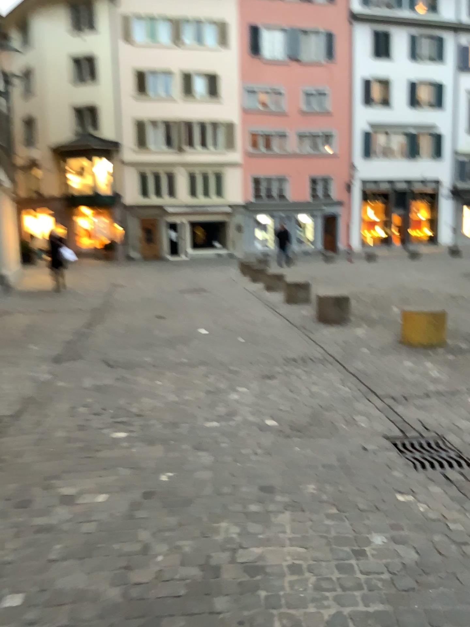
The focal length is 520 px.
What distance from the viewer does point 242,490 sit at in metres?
2.67

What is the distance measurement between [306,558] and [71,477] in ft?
4.75

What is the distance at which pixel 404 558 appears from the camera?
209 centimetres

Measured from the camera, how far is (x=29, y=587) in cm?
199

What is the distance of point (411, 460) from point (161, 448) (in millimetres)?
1490

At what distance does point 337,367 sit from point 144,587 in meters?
3.22

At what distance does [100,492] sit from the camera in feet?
8.92

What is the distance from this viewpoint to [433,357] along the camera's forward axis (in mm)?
4977

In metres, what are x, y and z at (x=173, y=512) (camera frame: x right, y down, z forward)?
(-0.29, 0.98, 2.49)

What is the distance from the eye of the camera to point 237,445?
10.6 ft

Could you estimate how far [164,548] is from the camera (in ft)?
7.19

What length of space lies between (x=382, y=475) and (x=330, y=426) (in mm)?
750

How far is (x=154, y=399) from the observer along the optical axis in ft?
13.6

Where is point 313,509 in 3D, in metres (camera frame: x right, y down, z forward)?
(0.38, 0.96, 2.47)

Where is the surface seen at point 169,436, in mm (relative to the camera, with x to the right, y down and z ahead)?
(-426, 847, 3420)

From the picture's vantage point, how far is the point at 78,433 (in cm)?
354
